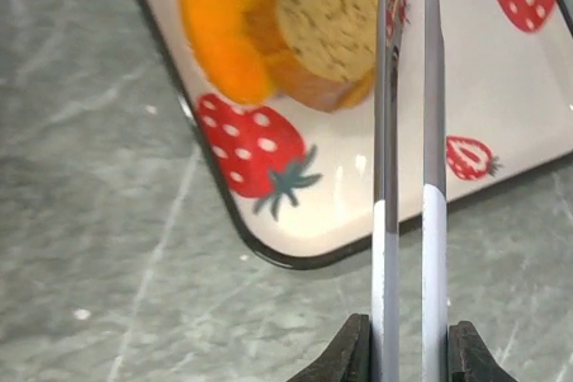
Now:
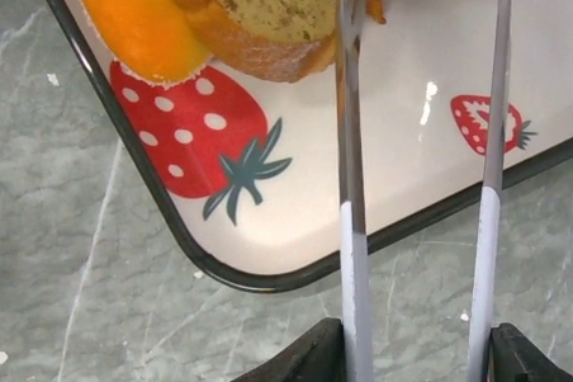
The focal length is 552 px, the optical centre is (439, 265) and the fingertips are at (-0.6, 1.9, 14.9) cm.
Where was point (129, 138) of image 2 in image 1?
[207, 150]
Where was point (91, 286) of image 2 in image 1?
[161, 262]
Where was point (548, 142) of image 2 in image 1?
[510, 172]
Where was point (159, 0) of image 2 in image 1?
[248, 47]
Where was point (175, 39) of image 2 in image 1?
[256, 74]
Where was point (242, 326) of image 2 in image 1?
[275, 300]
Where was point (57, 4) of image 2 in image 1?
[166, 56]
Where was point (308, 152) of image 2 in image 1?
[334, 171]
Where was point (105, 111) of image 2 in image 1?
[190, 130]
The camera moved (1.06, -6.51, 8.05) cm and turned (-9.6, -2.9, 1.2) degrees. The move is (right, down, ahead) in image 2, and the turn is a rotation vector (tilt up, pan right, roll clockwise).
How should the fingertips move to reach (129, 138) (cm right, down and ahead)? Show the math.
Match in image 1: (207, 150)
Lens distortion: small
Corrected for the turn = (207, 150) rotated by (9.6, 2.9, -1.2) degrees = (225, 57)
Disparity in x = 225 - 129 = 96 px
Pixels from centre = 225 - 439 = -214 px
Depth = (focal length × move right - pixels from centre × move ahead) / disparity = (552 × 1.06 - (-214) × 8.05) / 96 = (585.12 - (-1722.7)) / 96 = 2307.82 / 96 = 24.0 cm
Right of the camera = (x - centre x) × depth / focal length = (129 - 439) × 24.0 / 552 = -13.5 cm
Down from the camera = (y - centre y) × depth / focal length = (138 - 265) × 24.0 / 552 = -5.5 cm
From the fingertips = (right, down, depth) - fingertips = (-13.5, -5.5, 24.0) - (-0.6, 1.9, 14.9) = (-12.9, -7.4, 9.1) cm
Would the fingertips close on that exact spot? no
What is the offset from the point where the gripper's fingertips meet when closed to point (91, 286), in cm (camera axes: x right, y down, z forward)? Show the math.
Match in image 1: (161, 262)
Lens distortion: small
Corrected for the turn = (161, 262) rotated by (9.6, 2.9, -1.2) degrees = (191, 175)
Disparity in y = 175 - 286 = -111 px
Pixels from centre = 175 - 265 = -90 px
Depth = (focal length × move down - pixels from centre × move ahead) / disparity = (552 × (-6.51) - (-90) × 8.05) / (-111) = (-3593.52 - (-724.5)) / (-111) = -2869.02 / (-111) = 25.8 cm
Right of the camera = (x - centre x) × depth / focal length = (91 - 439) × 25.8 / 552 = -16.3 cm
Down from the camera = (y - centre y) × depth / focal length = (286 - 265) × 25.8 / 552 = 1.0 cm
From the fingertips = (right, down, depth) - fingertips = (-16.3, 1.0, 25.8) - (-0.6, 1.9, 14.9) = (-15.7, -0.9, 10.9) cm
Would the fingertips close on that exact spot? no
